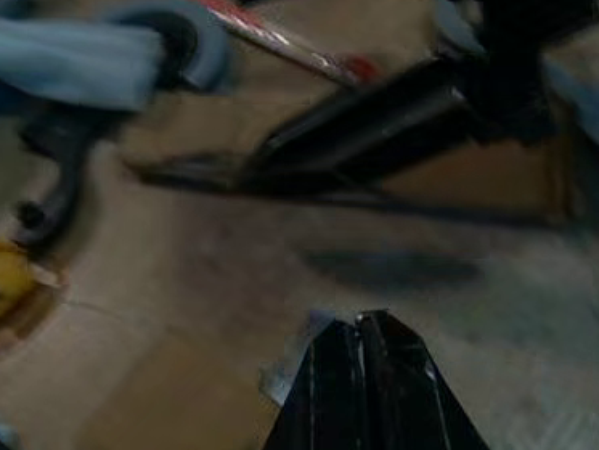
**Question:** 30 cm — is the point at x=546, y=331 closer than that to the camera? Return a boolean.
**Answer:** true

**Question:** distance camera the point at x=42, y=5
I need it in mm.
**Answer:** approx. 306 mm

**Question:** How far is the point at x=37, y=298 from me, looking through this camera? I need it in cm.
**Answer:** approx. 21.1 cm

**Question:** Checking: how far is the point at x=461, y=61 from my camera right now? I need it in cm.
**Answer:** approx. 15.4 cm

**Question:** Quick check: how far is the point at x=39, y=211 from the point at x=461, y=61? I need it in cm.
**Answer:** approx. 14.1 cm

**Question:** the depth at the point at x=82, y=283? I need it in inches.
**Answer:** approx. 8.3 in

